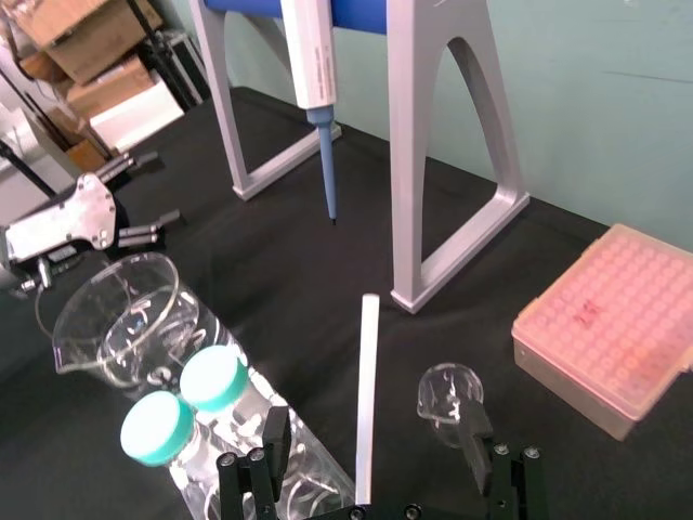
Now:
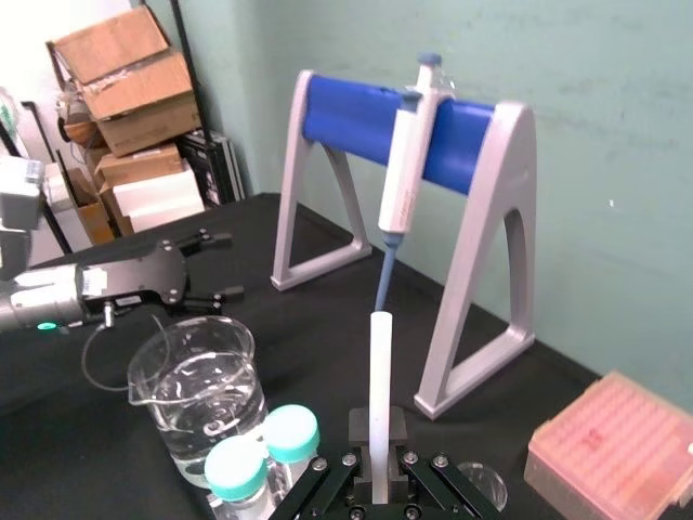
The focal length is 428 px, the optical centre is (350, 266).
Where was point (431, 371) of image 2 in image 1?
[400, 263]
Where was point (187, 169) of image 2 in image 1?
[158, 81]
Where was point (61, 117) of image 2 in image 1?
[14, 55]
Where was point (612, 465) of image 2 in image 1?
[609, 340]
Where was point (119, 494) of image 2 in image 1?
[111, 442]
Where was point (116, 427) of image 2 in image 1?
hidden
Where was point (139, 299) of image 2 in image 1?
[73, 250]
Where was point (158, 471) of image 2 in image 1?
hidden
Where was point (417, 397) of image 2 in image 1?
[393, 293]
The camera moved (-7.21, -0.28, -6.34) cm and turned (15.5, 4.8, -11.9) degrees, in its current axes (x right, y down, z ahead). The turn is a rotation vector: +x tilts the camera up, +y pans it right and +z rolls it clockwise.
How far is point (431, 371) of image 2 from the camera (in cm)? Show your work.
Same point in image 1: (400, 263)
Lens distortion: small
With the camera's turn undone = (400, 263) rotated by (-15.5, -4.8, 11.9) degrees = (352, 387)
Parallax in x = 352 - 431 = -79 px
Pixels from centre = 352 - 350 = 2 px
Depth = (focal length × move right - pixels from centre × move ahead) / parallax = (428 × (-7.21) - 2 × (-6.34)) / (-79) = (-3085.88 - (-12.68)) / (-79) = -3073.2 / (-79) = 38.9 cm
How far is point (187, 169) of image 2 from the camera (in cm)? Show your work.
Same point in image 1: (158, 81)
Lens distortion: small
With the camera's turn undone = (158, 81) rotated by (-15.5, -4.8, 11.9) degrees = (162, 166)
Parallax in x = 162 - 187 = -25 px
Pixels from centre = 162 - 350 = -188 px
Depth = (focal length × move right - pixels from centre × move ahead) / parallax = (428 × (-7.21) - (-188) × (-6.34)) / (-25) = (-3085.88 - 1191.92) / (-25) = -4277.8 / (-25) = 171.1 cm
